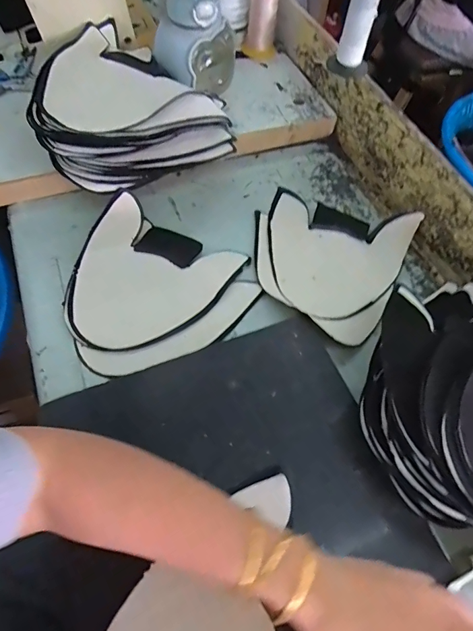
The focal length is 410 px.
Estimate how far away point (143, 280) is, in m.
0.47
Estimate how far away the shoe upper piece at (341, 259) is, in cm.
54.0
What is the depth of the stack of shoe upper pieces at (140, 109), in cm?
56.1
